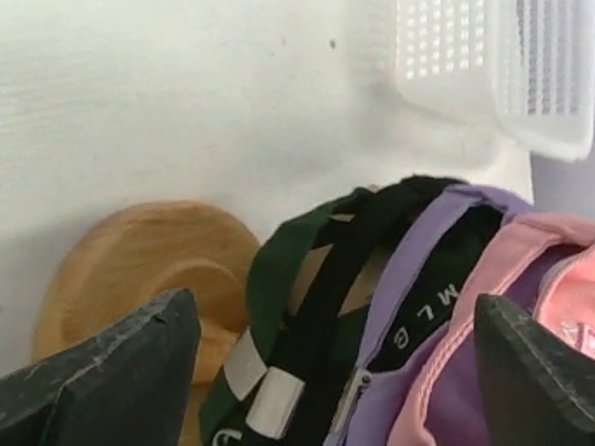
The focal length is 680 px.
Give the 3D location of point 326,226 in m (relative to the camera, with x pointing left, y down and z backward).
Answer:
(-0.011, 0.001, -0.242)

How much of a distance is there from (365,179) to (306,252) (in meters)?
0.303

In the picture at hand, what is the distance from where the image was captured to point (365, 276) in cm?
23.2

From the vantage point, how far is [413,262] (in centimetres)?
21.7

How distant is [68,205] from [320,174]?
0.657ft

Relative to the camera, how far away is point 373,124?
0.542m

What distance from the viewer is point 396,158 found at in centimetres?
57.1

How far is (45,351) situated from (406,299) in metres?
0.183

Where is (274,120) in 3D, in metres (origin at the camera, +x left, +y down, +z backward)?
(0.014, -0.067, -0.449)

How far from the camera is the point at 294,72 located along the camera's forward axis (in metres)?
0.463

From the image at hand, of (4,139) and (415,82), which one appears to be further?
(415,82)

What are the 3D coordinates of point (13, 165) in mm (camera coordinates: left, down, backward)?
(125, -25, -312)

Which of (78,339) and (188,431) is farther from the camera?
(188,431)

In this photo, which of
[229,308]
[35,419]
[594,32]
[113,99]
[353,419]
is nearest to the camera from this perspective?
[35,419]

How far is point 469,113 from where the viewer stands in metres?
0.514

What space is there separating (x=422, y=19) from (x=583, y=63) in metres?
0.237

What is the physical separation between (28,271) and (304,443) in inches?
6.72

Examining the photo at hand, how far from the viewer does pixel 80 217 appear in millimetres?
339

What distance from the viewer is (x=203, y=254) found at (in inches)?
14.45

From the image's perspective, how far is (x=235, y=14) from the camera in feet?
1.374

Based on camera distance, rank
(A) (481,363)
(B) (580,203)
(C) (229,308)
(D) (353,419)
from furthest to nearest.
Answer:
1. (B) (580,203)
2. (C) (229,308)
3. (D) (353,419)
4. (A) (481,363)

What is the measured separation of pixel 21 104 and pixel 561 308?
246mm

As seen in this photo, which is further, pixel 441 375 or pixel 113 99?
pixel 113 99
